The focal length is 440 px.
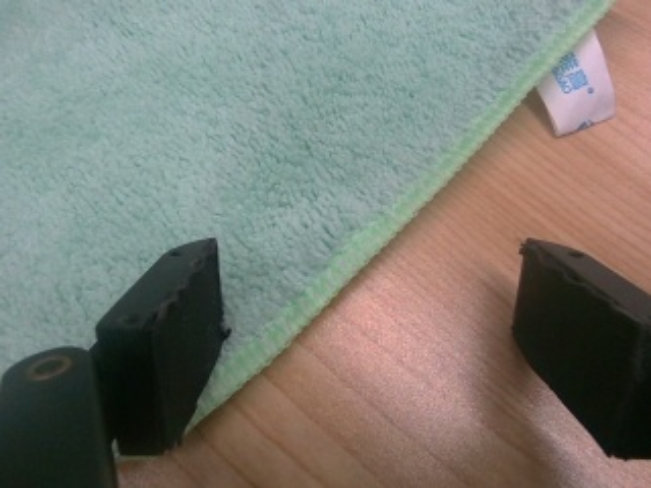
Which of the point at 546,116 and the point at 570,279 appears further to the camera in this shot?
the point at 546,116

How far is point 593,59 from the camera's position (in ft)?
0.409

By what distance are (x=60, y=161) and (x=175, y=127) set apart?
3.0 centimetres

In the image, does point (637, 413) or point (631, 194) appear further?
point (631, 194)

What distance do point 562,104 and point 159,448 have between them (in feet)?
0.430

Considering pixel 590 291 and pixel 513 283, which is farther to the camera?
pixel 513 283

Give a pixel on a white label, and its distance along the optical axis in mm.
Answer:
(578, 84), 125 mm

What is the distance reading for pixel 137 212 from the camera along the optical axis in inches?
4.06

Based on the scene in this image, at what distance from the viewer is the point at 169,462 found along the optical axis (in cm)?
9.5

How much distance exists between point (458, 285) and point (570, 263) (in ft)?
0.111

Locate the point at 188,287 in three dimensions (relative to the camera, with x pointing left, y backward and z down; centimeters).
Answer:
(2.3, -7.4, 0.7)

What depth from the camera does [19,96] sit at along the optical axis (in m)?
0.124

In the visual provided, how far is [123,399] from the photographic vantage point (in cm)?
6.4

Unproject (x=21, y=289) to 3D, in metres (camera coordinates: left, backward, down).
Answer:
(0.067, -0.097, 0.010)

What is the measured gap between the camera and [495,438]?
9.5 centimetres

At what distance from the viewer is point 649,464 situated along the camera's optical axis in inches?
3.17

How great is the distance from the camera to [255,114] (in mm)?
115
